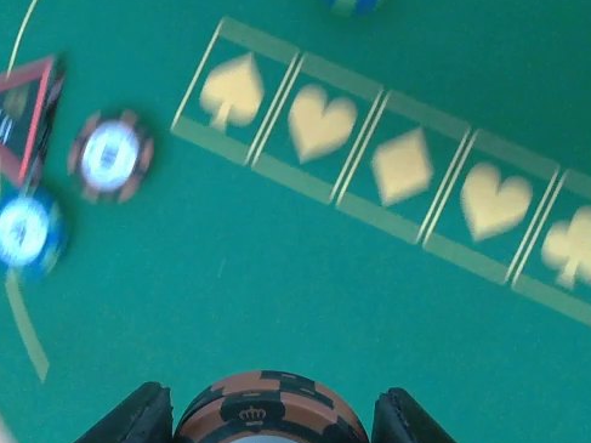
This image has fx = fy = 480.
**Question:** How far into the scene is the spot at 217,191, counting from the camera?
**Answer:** 0.235 m.

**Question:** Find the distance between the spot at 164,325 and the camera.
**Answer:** 0.232 m.

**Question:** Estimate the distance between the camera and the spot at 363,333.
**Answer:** 0.229 m.

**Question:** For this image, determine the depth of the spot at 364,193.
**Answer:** 0.232 m.

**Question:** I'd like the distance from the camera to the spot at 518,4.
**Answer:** 0.236 m.

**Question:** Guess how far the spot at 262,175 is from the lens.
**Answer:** 0.235 m.

